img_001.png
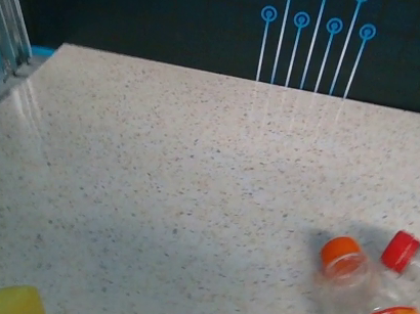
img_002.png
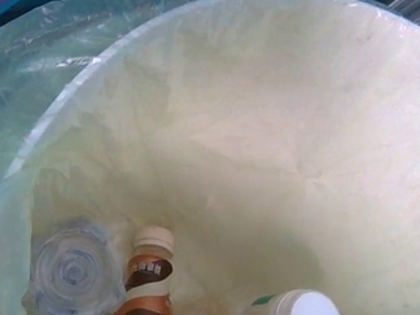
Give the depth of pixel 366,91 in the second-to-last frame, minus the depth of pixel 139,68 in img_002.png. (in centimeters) 29.4 centimeters.
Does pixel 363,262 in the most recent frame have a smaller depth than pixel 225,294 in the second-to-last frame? Nope.
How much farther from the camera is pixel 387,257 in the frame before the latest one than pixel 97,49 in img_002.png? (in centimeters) 13.0 centimeters.
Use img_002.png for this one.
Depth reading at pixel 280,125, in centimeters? 28.0 centimeters.
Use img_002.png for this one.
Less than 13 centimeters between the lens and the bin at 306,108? Nope.
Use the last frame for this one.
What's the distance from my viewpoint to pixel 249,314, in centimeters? 33.2 centimeters.
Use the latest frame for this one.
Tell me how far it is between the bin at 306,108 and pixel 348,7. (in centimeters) 7.2 centimeters.
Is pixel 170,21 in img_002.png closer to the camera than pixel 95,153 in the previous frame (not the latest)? Yep.
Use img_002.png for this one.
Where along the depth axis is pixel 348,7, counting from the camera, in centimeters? 20.1 centimeters.
